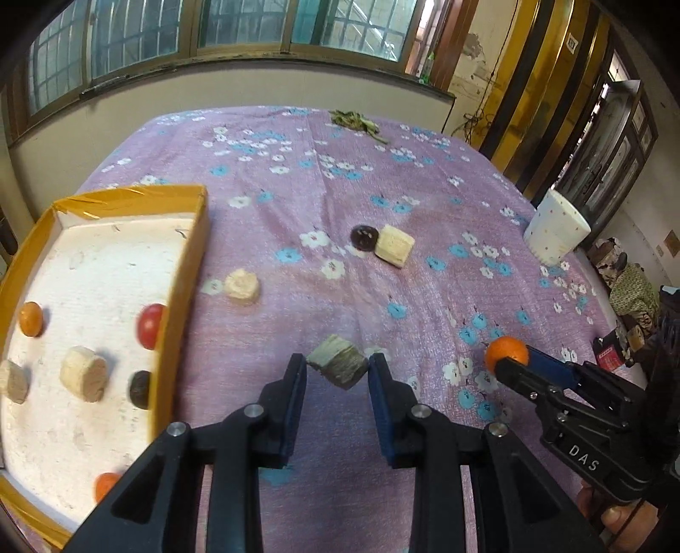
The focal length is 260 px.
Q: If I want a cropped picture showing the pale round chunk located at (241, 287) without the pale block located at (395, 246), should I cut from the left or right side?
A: Right
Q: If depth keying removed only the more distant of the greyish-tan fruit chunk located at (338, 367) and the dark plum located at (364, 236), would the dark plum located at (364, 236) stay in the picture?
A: No
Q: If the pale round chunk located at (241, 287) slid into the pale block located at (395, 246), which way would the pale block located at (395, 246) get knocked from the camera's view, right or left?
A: Right
